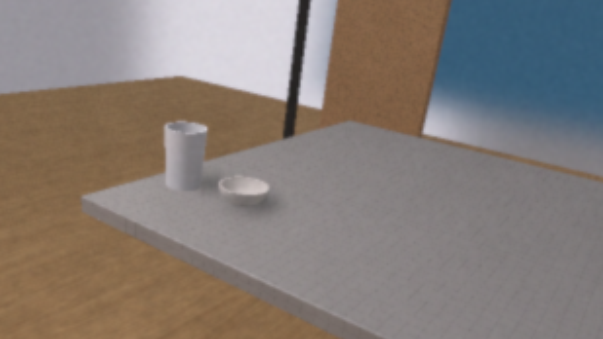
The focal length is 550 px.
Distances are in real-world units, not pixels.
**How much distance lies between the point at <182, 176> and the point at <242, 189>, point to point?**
0.11 m

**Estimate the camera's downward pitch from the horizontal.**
18 degrees

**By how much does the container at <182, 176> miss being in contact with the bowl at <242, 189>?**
0.05 m

